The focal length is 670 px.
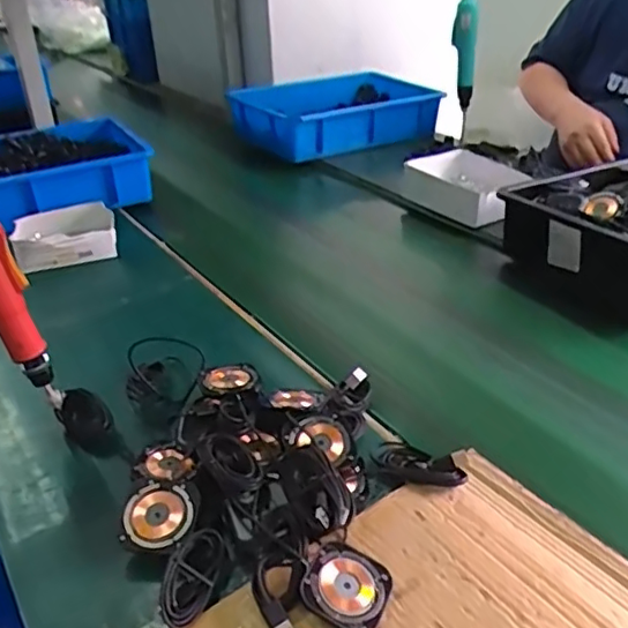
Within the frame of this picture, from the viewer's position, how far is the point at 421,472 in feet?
1.893

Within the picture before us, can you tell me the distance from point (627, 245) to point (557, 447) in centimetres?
27.3

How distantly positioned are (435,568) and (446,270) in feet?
2.345

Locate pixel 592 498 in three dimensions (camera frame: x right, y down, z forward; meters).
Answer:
(0.257, 0.170, 0.613)

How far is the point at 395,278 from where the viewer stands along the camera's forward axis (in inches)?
48.73

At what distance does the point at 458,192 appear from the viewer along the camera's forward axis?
103.8 centimetres

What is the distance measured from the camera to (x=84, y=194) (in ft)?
3.640

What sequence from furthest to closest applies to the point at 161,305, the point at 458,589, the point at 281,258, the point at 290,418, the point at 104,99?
the point at 104,99 → the point at 281,258 → the point at 161,305 → the point at 290,418 → the point at 458,589

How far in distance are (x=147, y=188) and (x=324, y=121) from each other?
361mm

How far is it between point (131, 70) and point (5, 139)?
38.81 inches

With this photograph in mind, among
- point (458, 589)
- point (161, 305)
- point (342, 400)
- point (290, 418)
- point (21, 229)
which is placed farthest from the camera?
point (21, 229)

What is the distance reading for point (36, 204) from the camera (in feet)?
3.467

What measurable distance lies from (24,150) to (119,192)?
0.979ft

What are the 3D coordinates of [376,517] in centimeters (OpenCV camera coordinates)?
(5.2, 16.8, 54.9)

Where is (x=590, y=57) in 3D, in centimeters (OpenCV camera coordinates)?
(55.7, -51.8, 134.2)

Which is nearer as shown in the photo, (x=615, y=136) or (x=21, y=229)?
(x=21, y=229)

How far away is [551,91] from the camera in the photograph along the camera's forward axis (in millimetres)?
1349

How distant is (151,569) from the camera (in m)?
0.504

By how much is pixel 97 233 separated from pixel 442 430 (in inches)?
22.82

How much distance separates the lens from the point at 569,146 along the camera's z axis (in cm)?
126.9

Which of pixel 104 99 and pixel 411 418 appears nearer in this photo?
pixel 411 418

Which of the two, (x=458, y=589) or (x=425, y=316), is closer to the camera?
(x=458, y=589)

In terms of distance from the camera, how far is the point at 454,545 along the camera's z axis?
1.705 feet
